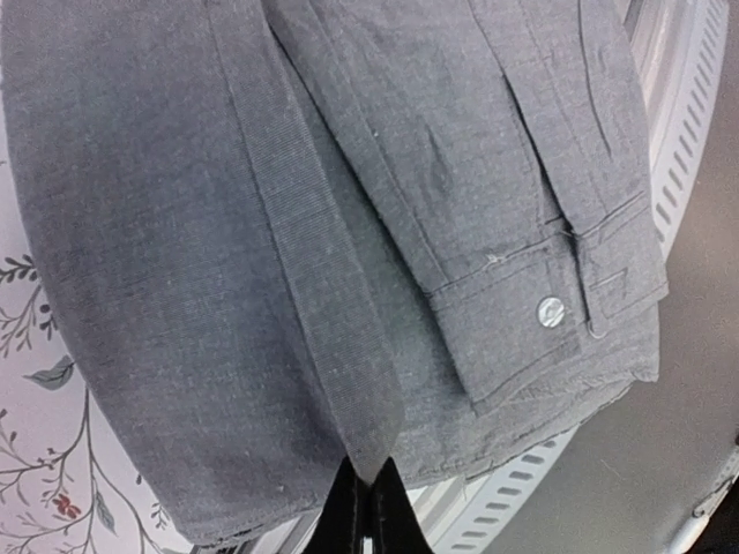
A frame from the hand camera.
The spot at pixel (72, 313) appears at a camera distance of 11 cm.
Of the spot at pixel (590, 263) and the spot at pixel (129, 214), the one with the larger depth is the spot at pixel (590, 263).
Along the camera's viewing axis, the spot at pixel (137, 95) is 10 cm out.
Taking depth into account, the spot at pixel (72, 313) and the spot at pixel (282, 369) are 8 cm apart.
